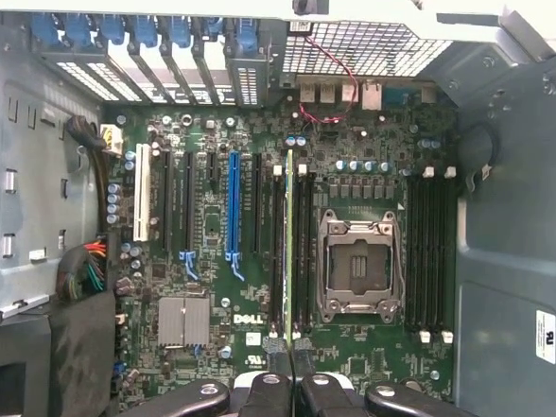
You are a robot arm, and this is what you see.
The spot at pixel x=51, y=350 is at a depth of 22 cm.
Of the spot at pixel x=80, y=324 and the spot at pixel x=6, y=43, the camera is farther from the spot at pixel x=80, y=324.
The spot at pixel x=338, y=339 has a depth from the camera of 34 cm.
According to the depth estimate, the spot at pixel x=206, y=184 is 34 cm from the camera.
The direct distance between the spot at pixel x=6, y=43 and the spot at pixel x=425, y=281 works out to 36 cm.
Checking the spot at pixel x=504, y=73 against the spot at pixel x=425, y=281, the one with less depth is the spot at pixel x=504, y=73.
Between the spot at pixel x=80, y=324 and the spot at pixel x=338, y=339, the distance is 22 cm.
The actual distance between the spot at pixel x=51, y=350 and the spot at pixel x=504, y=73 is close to 33 cm.
